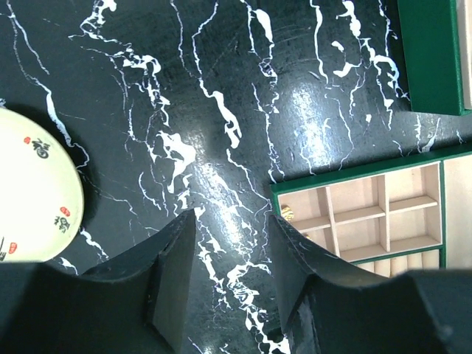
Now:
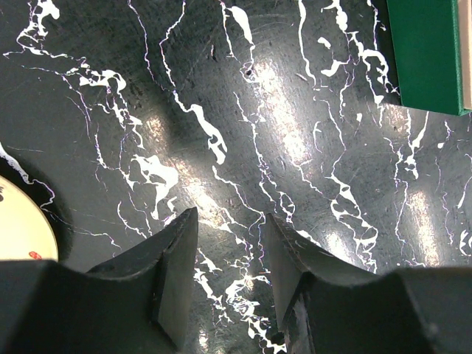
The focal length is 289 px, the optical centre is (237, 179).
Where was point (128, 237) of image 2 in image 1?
[145, 207]
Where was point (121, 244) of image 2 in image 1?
[138, 212]
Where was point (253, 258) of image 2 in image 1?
[256, 245]
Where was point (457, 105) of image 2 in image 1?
[458, 105]
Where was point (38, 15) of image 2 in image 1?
[99, 8]
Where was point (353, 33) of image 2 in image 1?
[366, 39]
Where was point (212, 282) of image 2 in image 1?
[215, 262]
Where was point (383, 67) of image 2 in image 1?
[393, 73]
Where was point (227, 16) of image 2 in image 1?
[252, 17]
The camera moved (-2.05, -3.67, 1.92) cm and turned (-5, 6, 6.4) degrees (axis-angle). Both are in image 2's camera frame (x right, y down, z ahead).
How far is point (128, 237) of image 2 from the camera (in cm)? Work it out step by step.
Match in image 1: (145, 207)
Lens distortion: small
Without the rotation = (145, 207) rotated by (5, -6, -6.4) degrees = (114, 194)
Parallax in y = 194 − 237 = -43 px
Pixels from centre = 194 − 179 = 15 px
Depth = (focal length × move down − pixels from centre × move ahead) / parallax = (289 × (-3.67) − 15 × 1.92) / (-43) = (-1060.63 − 28.8) / (-43) = -1089.43 / (-43) = 25.3 cm
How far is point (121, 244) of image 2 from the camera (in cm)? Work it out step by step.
Match in image 1: (138, 212)
Lens distortion: small
Without the rotation = (138, 212) rotated by (5, -6, -6.4) degrees = (107, 200)
Parallax in y = 200 − 244 = -44 px
Pixels from centre = 200 − 179 = 21 px
Depth = (focal length × move down − pixels from centre × move ahead) / parallax = (289 × (-3.67) − 21 × 1.92) / (-44) = (-1060.63 − 40.32) / (-44) = -1100.95 / (-44) = 25.0 cm
